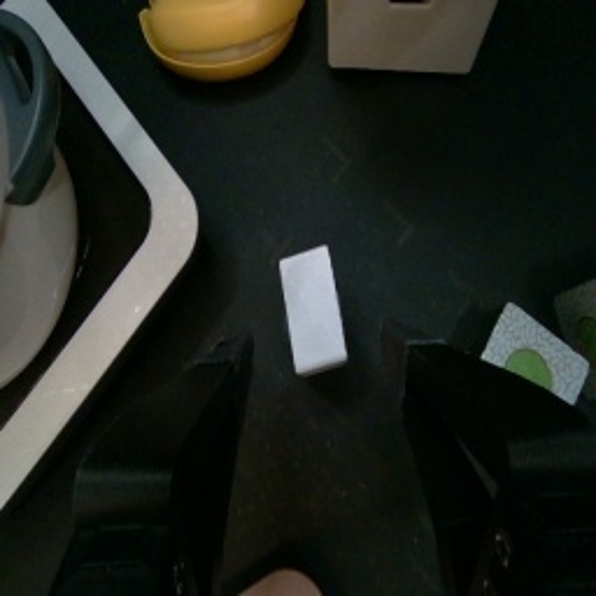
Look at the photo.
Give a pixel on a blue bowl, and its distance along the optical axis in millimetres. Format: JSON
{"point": null, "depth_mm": null}

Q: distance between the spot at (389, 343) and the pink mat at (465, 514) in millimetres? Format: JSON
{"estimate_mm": null}

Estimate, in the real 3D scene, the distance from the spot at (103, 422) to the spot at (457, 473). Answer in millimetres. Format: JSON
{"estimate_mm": 174}

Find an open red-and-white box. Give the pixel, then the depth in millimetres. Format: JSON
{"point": null, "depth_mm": null}

